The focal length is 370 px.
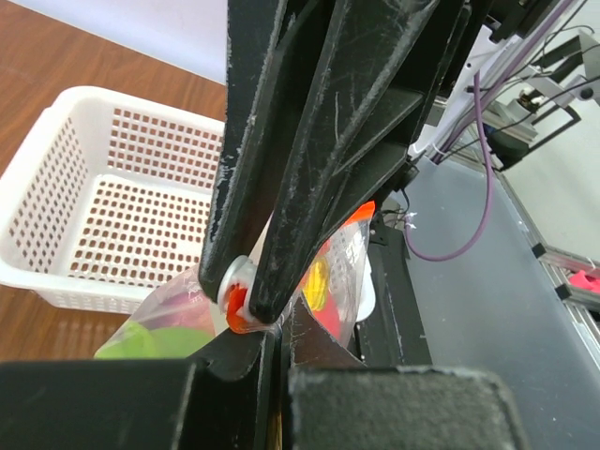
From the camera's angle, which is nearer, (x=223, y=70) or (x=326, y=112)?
(x=326, y=112)

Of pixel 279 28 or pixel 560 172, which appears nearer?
pixel 279 28

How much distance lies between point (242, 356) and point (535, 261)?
90.9 centimetres

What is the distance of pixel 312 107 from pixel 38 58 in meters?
0.69

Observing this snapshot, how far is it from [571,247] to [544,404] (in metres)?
2.14

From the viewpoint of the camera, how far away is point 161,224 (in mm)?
465

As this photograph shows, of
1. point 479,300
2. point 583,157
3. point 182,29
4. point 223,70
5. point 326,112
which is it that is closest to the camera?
point 326,112

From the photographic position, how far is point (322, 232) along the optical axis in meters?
0.10

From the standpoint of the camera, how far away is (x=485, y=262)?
2.377ft

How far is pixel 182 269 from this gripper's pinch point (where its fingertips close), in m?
0.32

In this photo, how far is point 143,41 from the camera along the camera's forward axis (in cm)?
74.3

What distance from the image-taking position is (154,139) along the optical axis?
461 millimetres

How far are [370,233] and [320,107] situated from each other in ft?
1.81

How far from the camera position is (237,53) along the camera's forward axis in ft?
0.26

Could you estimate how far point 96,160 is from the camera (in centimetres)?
45.0

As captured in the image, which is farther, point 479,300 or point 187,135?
point 479,300

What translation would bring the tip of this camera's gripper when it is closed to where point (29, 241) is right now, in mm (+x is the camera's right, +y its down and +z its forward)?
(-235, -13, 169)

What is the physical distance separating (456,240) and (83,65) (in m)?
0.74

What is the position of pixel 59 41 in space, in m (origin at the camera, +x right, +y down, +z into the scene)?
(-0.421, -0.318, 0.617)

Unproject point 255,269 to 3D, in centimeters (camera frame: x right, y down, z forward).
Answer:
(-1.3, 1.0, 9.2)

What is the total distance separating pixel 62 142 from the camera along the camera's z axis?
14.66 inches

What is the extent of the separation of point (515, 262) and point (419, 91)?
0.79 meters

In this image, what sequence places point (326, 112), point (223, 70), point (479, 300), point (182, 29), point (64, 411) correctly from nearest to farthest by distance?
point (64, 411), point (326, 112), point (479, 300), point (182, 29), point (223, 70)

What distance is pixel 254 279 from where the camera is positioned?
0.09m

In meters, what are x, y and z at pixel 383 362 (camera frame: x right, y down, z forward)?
(0.100, 0.173, 0.468)

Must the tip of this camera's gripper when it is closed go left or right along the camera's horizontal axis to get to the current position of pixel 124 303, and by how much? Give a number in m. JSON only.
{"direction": "left", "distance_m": 0.157}

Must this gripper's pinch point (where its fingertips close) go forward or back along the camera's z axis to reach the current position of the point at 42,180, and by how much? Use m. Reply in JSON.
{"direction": "forward", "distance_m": 0.188}
